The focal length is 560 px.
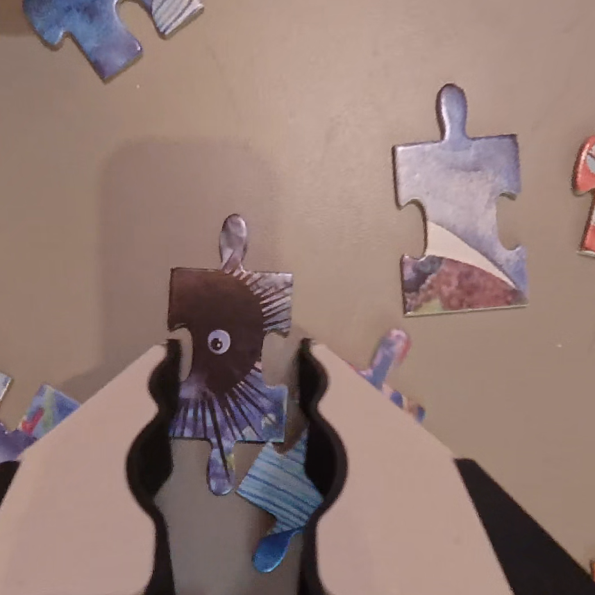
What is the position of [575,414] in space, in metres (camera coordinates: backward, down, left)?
(-0.160, 0.035, -0.076)

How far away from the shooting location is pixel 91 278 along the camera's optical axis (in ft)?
0.508

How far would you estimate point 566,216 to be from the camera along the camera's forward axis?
17.0cm

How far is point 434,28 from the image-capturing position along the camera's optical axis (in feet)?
0.575

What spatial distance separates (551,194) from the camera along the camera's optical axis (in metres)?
0.171

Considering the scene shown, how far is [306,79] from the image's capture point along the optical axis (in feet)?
0.557

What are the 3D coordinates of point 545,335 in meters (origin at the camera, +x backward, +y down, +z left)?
(-0.163, 0.013, -0.067)

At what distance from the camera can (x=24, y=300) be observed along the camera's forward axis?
0.498 feet

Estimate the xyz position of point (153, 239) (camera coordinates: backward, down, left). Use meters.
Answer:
(-0.158, -0.014, 0.041)

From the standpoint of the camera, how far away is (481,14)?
0.581ft

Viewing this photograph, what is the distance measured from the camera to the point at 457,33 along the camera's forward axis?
17.6 centimetres

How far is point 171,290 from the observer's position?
155 millimetres
